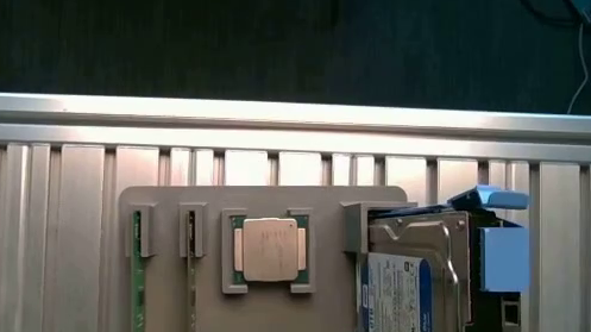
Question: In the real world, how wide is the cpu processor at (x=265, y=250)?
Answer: Around 2.0 inches.

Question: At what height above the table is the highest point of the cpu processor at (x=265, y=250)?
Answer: Around 0.9 inches.

